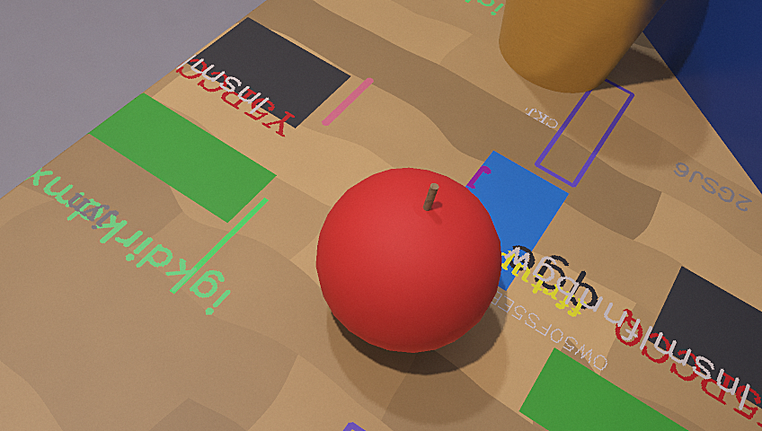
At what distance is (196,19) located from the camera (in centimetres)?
148.7

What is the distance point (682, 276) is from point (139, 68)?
48.51 inches

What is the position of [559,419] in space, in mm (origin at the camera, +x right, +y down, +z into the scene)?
(59, 68, 264)

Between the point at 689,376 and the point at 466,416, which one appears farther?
the point at 689,376

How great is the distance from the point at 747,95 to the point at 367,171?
17.1 centimetres

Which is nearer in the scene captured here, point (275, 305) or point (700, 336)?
point (275, 305)

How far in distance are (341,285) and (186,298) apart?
6.1 cm

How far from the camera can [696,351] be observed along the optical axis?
0.291 meters

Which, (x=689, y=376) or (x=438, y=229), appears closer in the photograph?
(x=438, y=229)

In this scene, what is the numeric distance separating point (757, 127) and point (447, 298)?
191 mm

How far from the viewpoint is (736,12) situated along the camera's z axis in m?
0.345

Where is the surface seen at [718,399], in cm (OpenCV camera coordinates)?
(11.9, 6.5, 28.0)

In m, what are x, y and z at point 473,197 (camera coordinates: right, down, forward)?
(0.029, -0.006, 0.251)

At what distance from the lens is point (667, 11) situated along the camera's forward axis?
386 mm

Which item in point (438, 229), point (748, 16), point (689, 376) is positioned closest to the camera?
point (438, 229)

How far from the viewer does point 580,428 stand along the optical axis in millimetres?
264

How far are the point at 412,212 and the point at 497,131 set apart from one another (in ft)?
0.392

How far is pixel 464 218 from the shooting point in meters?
0.240

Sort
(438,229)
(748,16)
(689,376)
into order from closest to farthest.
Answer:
(438,229), (689,376), (748,16)

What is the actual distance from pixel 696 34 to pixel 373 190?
209mm

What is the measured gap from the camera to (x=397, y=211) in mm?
236

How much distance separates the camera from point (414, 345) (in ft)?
0.798

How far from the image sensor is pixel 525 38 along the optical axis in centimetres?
35.1
